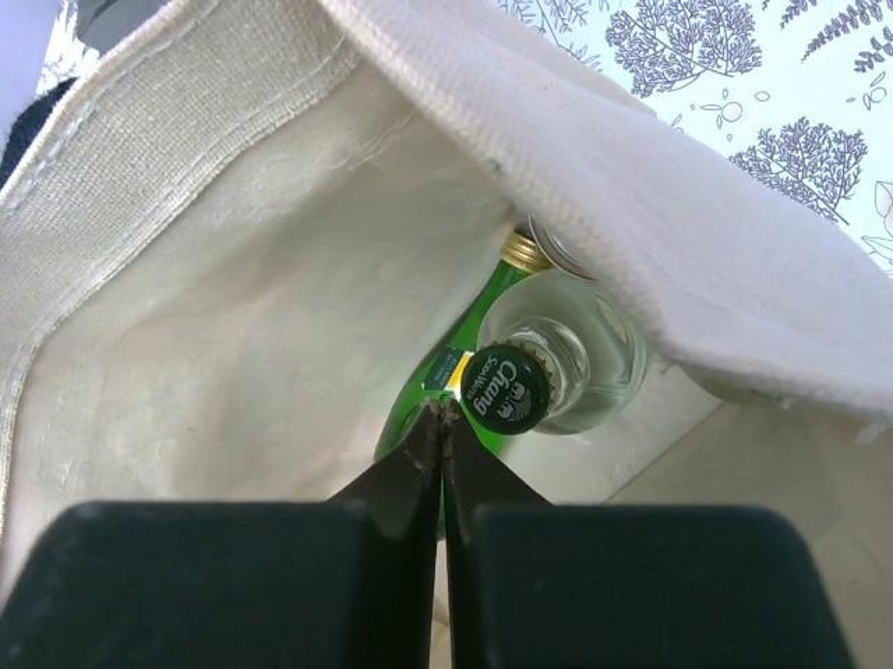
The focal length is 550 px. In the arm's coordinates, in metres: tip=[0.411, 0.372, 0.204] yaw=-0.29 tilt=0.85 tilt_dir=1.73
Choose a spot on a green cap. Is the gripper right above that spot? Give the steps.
Green cap: pixel (507, 386)
Where the gripper would land: (586, 338)
Offset right in the picture ~ 0.013 m (measured parallel to the ground, though from here the point appears left of the landing spot)
Offset up in the picture ~ 0.005 m (measured parallel to the ground, though from here the point appears below the landing spot)
Picture right, in the arm's axes = (cos(yaw), sin(yaw)) = (cos(-0.29), sin(-0.29)) = (0.958, -0.286)
Picture up, in the arm's axes = (-sin(yaw), cos(yaw)) = (0.286, 0.958)
Move = offset right * picture right + offset up * picture up = 0.013 * (0.958, -0.286) + 0.005 * (0.286, 0.958) = (0.014, 0.001) m
Goal = tip + move = (0.411, 0.372) + (0.014, 0.001) = (0.425, 0.373) m
Distance to move = sqrt(0.014**2 + 0.001**2) = 0.014 m
Lined up (within 0.02 m)? 0.014 < 0.02, so yes
